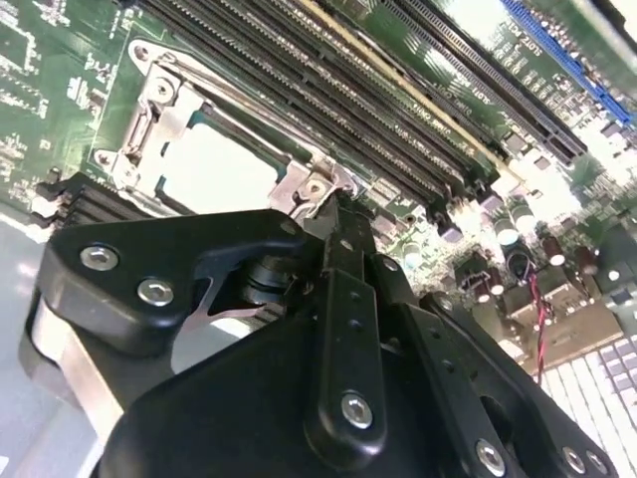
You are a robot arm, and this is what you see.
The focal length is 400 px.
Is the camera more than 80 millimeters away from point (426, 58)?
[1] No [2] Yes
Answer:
2
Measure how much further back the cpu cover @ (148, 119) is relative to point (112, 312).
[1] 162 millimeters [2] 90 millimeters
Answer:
2
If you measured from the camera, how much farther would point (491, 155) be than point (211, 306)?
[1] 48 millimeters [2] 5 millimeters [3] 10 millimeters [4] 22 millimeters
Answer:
1
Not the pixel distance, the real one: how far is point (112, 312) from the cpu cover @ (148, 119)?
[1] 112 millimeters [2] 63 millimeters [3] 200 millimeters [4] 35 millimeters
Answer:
1
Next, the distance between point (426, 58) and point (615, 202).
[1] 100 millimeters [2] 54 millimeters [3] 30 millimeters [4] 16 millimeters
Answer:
1
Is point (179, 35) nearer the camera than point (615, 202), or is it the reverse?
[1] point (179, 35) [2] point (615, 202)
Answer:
1
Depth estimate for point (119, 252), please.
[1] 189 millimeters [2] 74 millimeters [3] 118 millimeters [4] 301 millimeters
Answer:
2
